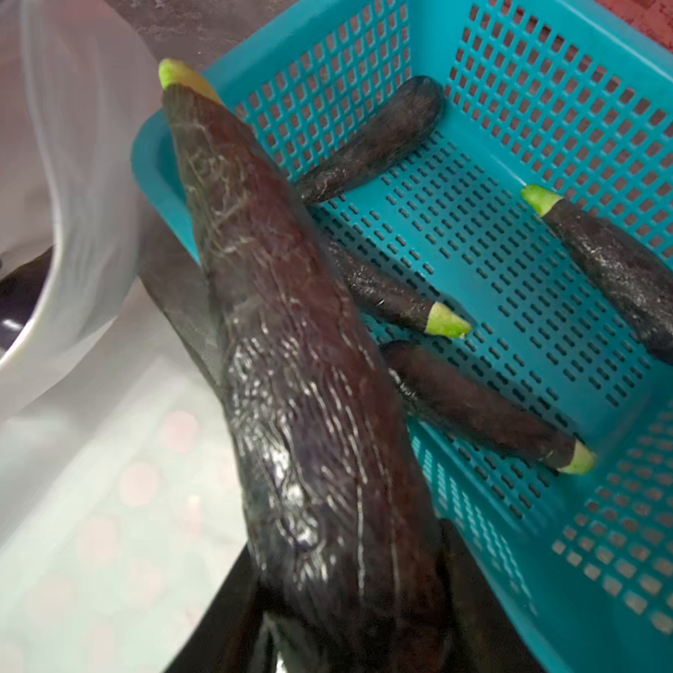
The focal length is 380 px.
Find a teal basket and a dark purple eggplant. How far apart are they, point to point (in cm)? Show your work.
Teal basket: at (658, 564), depth ≈ 17.8 cm
Dark purple eggplant: at (404, 122), depth ≈ 28.3 cm
Offset across the image ≈ 27.0 cm
Depth offset = 28.3 - 17.8 = 10.5 cm
Distance = sqrt(offset across the image^2 + depth offset^2) = sqrt(27.0^2 + 10.5^2) = 29.0 cm
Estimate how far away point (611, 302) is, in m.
0.268
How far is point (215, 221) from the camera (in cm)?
8.4
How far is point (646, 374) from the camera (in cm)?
26.6
